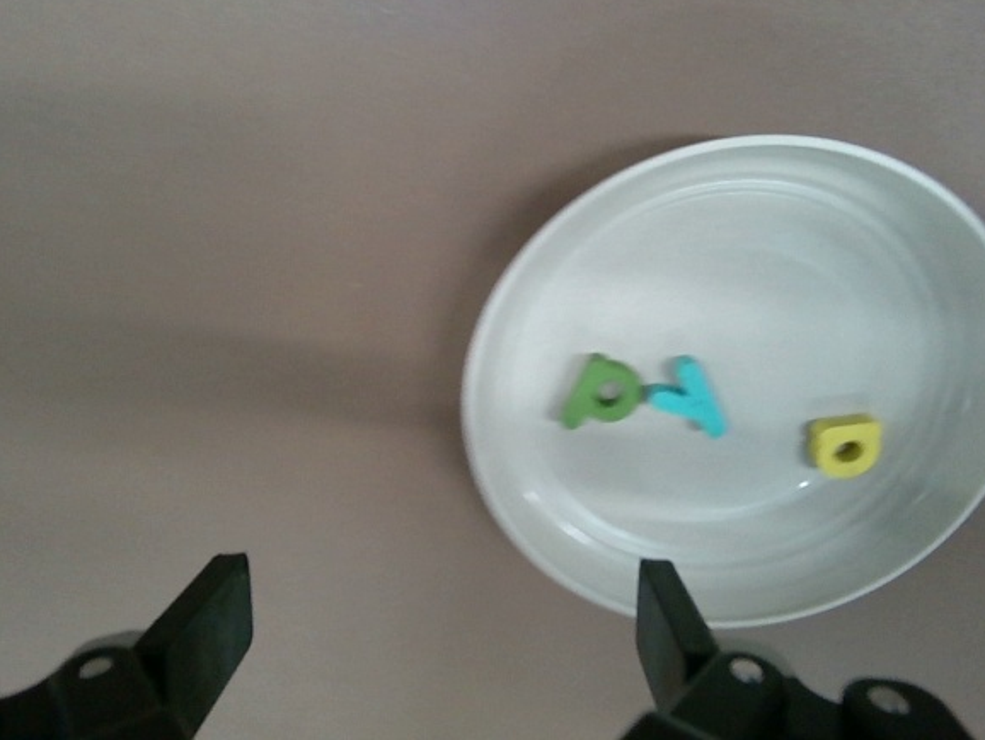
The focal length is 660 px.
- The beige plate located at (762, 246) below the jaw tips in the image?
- no
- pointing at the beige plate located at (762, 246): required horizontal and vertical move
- right: 0.109 m, then up: 0.082 m
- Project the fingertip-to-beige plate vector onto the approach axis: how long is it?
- approx. 0.083 m
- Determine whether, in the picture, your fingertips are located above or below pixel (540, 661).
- above
